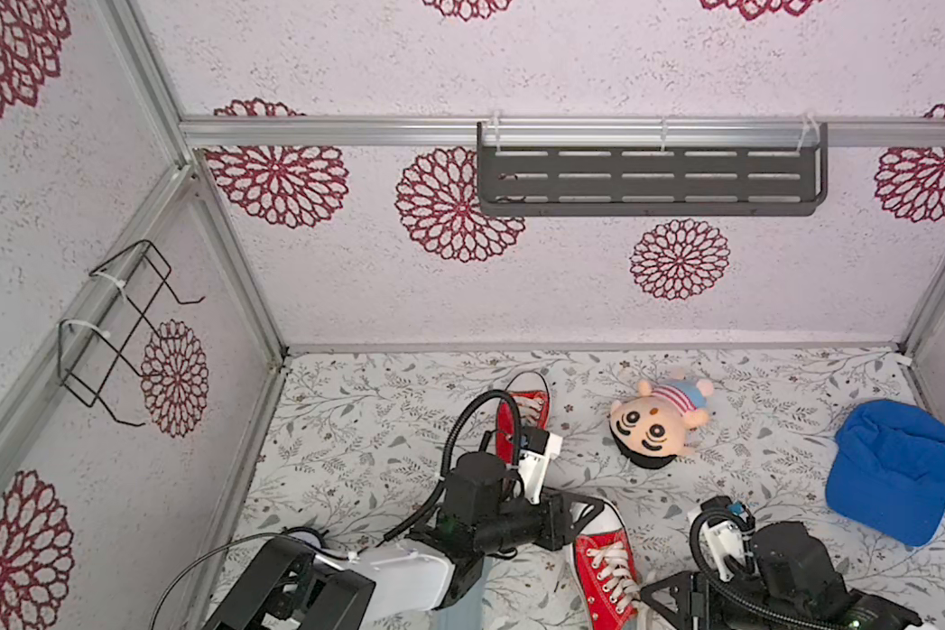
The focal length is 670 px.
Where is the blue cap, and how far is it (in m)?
(894, 472), 1.023 m
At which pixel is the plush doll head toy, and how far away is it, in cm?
(650, 429), 101.7 cm
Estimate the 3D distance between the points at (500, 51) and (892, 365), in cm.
85.6
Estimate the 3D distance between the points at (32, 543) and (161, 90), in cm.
59.0
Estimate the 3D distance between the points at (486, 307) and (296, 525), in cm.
49.2
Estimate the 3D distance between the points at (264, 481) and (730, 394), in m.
0.785
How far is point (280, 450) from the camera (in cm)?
109.5
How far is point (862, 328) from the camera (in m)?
1.259
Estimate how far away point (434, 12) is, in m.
0.841
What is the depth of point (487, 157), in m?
0.954
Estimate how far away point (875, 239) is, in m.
1.122
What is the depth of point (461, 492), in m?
0.717
